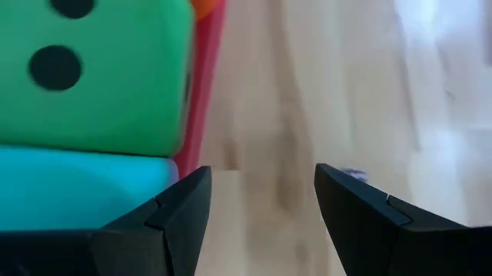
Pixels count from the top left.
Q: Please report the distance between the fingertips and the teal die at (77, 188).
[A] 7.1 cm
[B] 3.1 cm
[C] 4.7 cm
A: [A]
